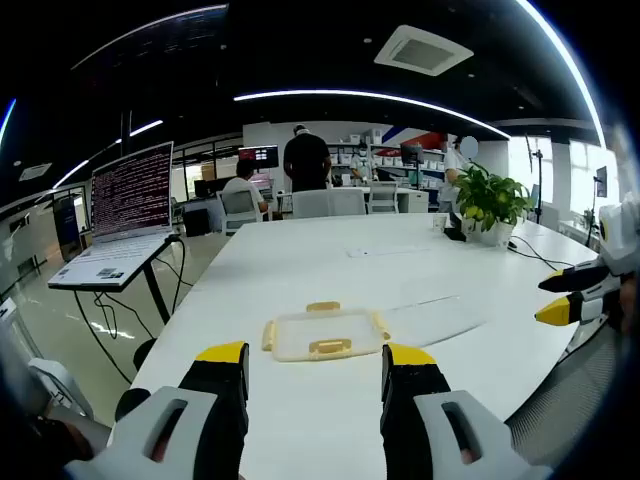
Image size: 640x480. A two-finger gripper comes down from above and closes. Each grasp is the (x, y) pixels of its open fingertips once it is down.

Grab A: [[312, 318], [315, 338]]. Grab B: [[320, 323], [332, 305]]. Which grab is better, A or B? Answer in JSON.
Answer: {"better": "B", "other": "finger_hits_object"}

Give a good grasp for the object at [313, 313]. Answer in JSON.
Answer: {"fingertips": [[303, 314], [343, 312]]}

